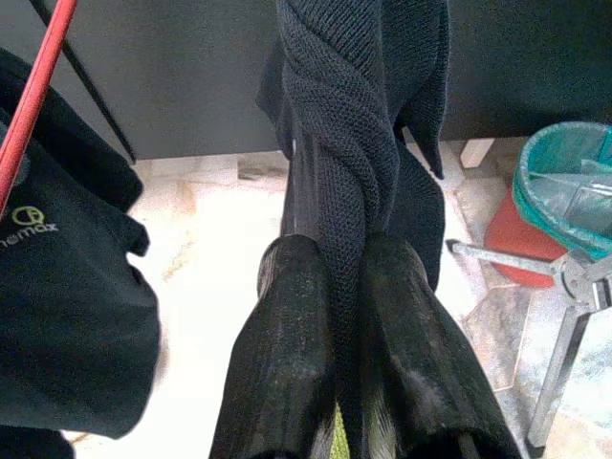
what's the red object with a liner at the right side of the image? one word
Bin
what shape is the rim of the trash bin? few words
Round, roughly circular
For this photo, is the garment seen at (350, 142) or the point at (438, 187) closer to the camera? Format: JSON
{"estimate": "garment seen at (350, 142)"}
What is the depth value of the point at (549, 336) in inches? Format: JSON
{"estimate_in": 31.6}
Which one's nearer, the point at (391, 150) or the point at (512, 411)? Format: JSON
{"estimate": "point at (391, 150)"}
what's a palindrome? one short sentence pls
A palindrome is a word or phrase that reads the same forwards and backwards, like "level".
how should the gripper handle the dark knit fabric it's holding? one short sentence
Keep a firm grip and lift it slowly so the twisted fabric doesn't snag on anything nearby.
